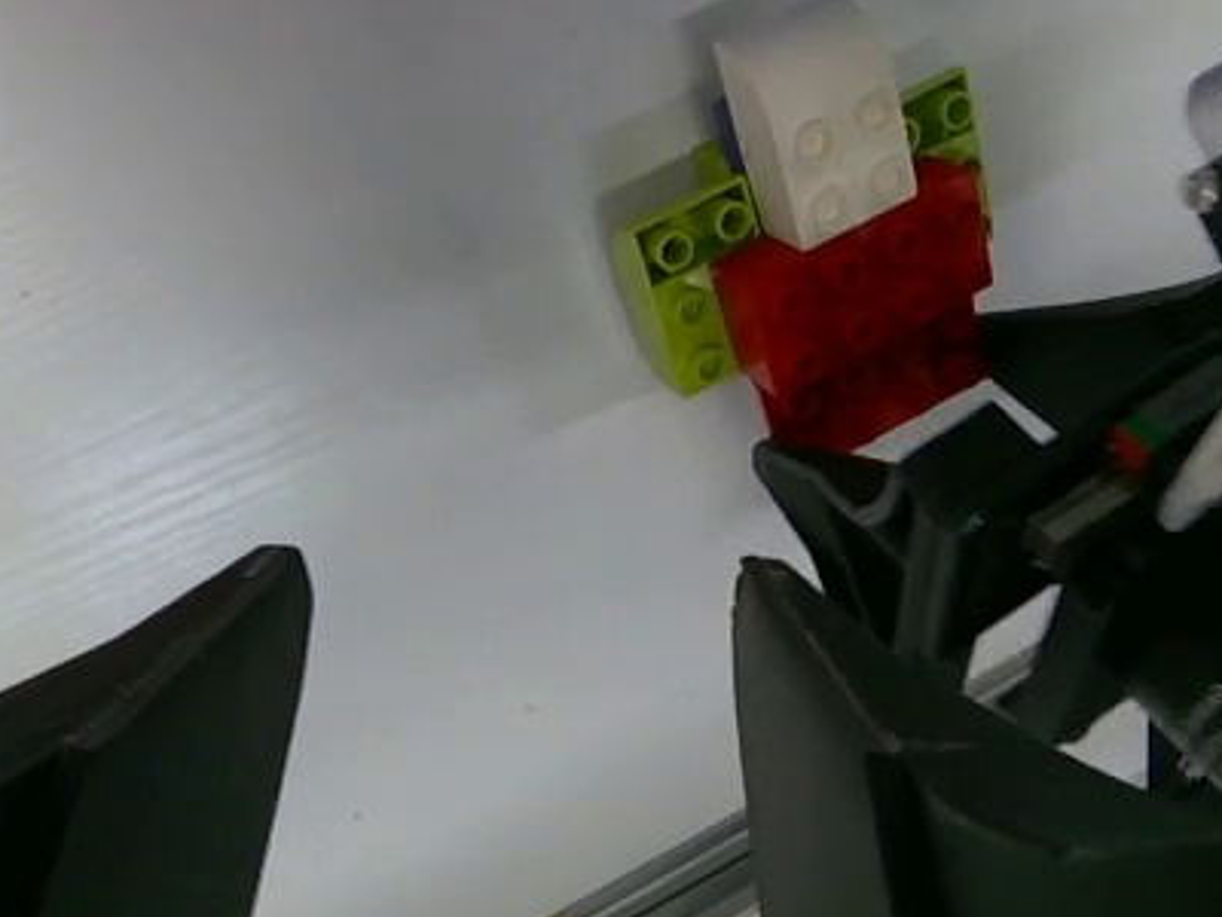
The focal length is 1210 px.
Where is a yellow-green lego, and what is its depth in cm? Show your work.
Pixel: (664, 252)
Endpoints: (662, 376), (703, 144)
Size in pixels = sqrt((703 - 662)^2 + (376 - 144)^2) = 236 px
Real size ≈ 6.0 cm
Distance = focal length * real size / size in pixels = 1210 * 6.0 / 236 = 30.8 cm
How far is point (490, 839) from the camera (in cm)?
37.5
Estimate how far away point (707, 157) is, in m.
0.30
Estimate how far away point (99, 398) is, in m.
0.27
